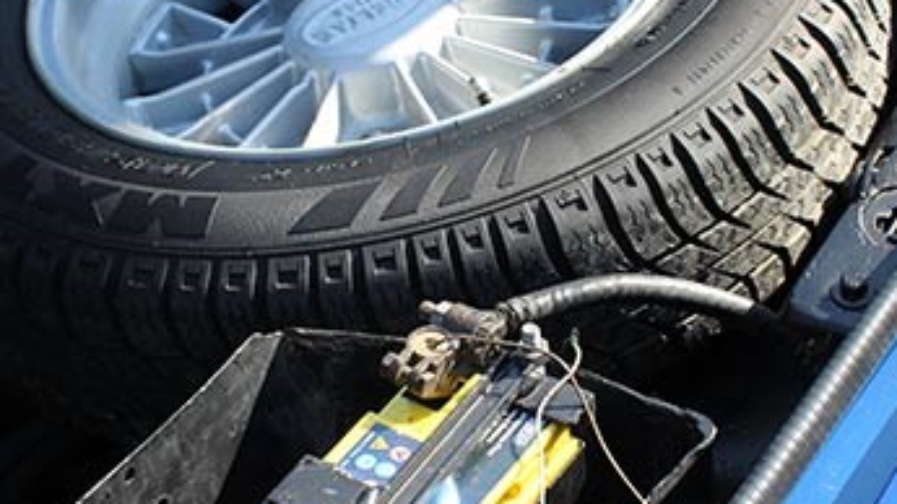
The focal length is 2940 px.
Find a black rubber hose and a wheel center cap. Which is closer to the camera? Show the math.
Black rubber hose: at (627, 294), depth ~ 148.0 cm
Wheel center cap: at (367, 19), depth ~ 184.0 cm
Comparison: 148.0 < 184.0
Closer: black rubber hose
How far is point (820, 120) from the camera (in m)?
1.645
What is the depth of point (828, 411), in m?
1.347
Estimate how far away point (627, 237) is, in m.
1.580
